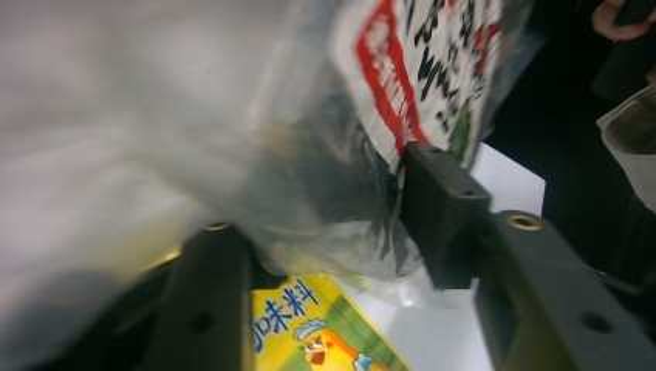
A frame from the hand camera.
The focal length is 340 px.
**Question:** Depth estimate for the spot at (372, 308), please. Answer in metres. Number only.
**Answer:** 0.223

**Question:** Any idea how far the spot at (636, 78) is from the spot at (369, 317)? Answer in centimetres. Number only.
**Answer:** 23.1

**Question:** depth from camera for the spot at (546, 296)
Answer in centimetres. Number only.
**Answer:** 5.2

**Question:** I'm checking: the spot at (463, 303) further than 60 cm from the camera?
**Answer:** No

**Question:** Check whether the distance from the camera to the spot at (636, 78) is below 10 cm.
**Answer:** No

